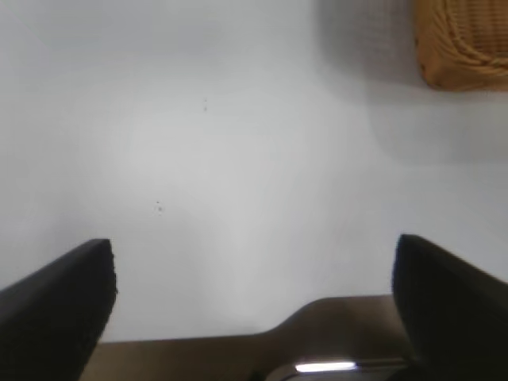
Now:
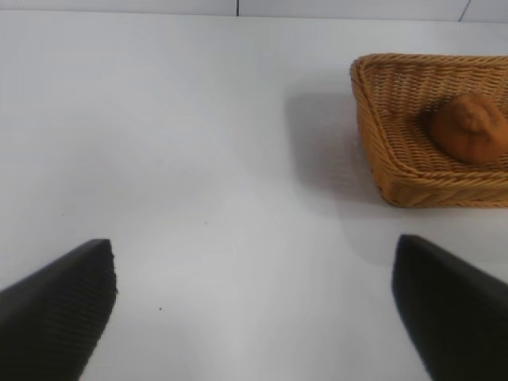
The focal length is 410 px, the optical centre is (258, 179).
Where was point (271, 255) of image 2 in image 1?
[283, 147]
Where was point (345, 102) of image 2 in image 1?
out of view
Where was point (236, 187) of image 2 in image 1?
[245, 58]
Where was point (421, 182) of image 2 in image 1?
[484, 72]
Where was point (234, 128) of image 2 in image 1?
out of view
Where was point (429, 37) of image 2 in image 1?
out of view
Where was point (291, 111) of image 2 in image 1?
out of view
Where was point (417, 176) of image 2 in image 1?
[480, 63]
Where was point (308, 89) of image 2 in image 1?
out of view
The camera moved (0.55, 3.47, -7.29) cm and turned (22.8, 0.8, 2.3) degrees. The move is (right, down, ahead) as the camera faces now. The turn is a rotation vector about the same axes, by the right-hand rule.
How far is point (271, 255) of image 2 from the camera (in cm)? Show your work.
Same point in image 1: (283, 147)
Lens distortion: small
Corrected for the turn = (283, 147) rotated by (-22.8, -0.8, -2.3) degrees = (280, 314)
Disparity in y = 314 - 255 = 59 px
Pixels from centre = 314 - 179 = 135 px
Depth = (focal length * move down - pixels from centre * move ahead) / disparity = (410 * 3.47 - 135 * (-7.29)) / 59 = (1422.7 - (-984.15)) / 59 = 2406.85 / 59 = 40.8 cm
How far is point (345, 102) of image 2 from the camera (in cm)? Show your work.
Same point in image 1: out of view, so can't triangulate
Depth by eye ≈ 56.7 cm
